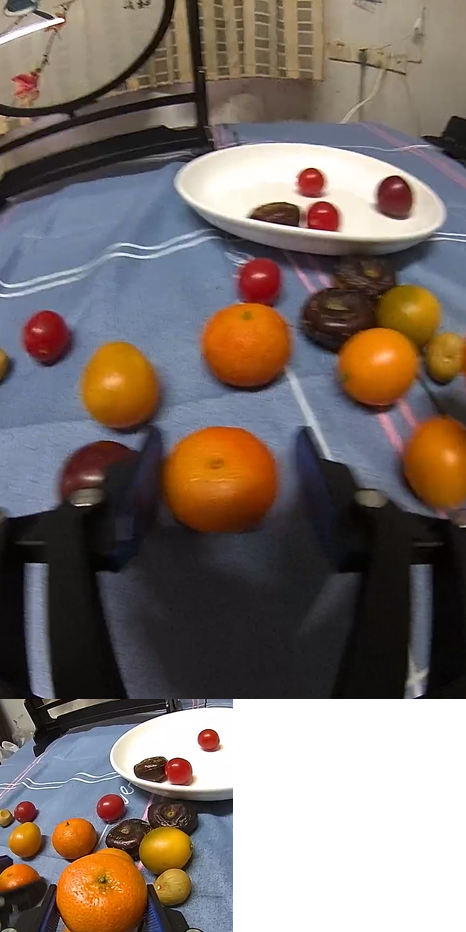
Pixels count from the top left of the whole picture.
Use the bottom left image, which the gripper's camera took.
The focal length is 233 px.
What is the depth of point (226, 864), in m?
0.161
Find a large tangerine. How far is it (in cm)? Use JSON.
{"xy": [101, 895], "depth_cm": 9.6}
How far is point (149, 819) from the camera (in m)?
0.209
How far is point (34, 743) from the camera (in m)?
0.633
